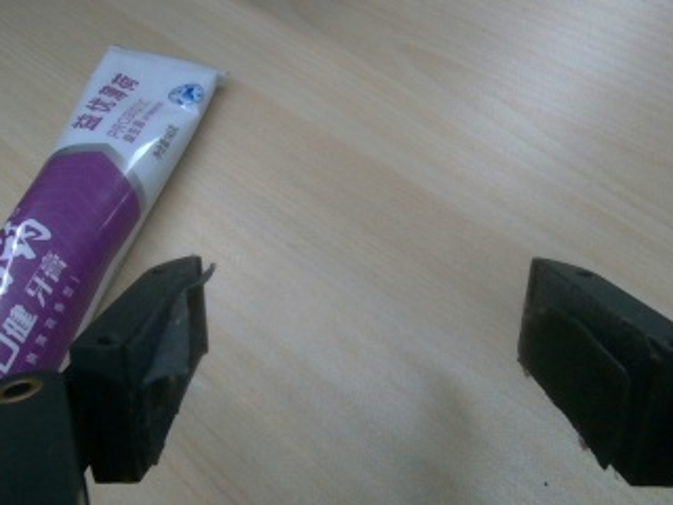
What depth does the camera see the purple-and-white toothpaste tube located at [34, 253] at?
Maybe 112 mm.
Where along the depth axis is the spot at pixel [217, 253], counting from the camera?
Estimated at 149 mm.
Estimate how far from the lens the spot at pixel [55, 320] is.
Looks like 110 mm.
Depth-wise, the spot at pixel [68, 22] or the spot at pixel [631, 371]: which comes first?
Going with the spot at pixel [631, 371].
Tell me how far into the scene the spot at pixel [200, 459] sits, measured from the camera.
It's 118 mm away.
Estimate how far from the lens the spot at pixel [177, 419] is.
Roughly 122 mm from the viewpoint.
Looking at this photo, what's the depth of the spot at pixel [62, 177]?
Close to 128 mm.
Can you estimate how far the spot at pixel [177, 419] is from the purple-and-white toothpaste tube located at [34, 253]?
About 57 mm apart.
